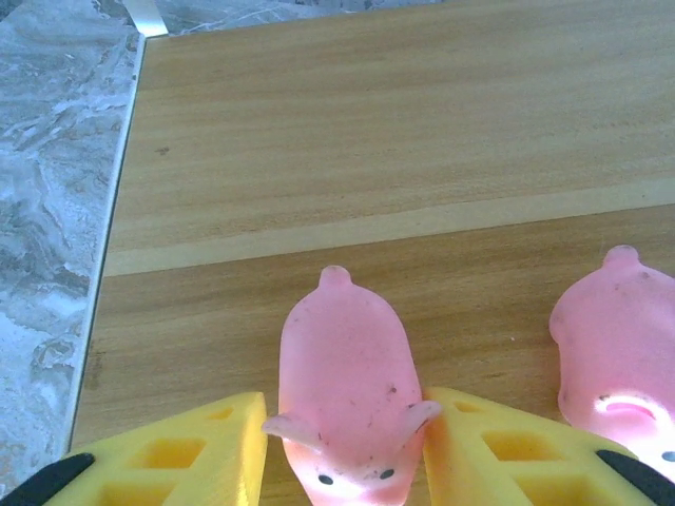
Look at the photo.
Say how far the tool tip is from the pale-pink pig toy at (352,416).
0.022 m
